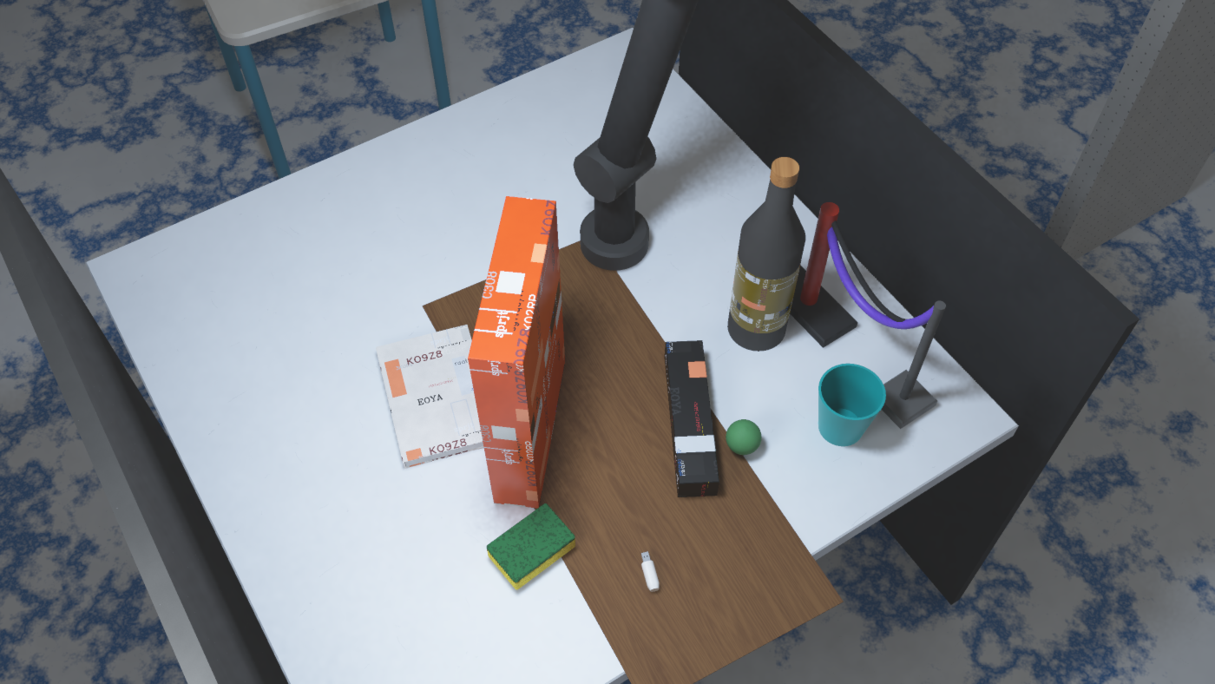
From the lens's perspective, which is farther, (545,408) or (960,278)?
(960,278)

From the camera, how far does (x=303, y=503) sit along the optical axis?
1.37 meters

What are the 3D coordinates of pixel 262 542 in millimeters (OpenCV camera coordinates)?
(-398, 232, 1341)

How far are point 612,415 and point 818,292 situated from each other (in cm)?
31.4

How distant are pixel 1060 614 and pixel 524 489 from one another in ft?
3.81

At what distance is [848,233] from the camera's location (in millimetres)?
1769

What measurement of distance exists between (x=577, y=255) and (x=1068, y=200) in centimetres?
118.6

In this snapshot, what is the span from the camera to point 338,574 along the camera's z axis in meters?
1.32

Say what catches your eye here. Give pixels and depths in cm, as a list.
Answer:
- cup (850,400): 142.4 cm
- box (691,419): 139.0 cm

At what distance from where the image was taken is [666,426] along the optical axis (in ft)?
4.68

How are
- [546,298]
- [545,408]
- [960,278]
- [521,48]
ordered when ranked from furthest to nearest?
[521,48], [960,278], [545,408], [546,298]

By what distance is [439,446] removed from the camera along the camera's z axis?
139.3cm

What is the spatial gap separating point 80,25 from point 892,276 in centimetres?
220.4

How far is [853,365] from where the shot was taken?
4.528 feet

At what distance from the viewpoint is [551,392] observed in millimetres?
1368

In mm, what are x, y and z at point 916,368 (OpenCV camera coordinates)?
(365, 31, 1374)

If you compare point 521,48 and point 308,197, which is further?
point 521,48

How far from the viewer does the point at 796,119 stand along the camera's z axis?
5.743ft
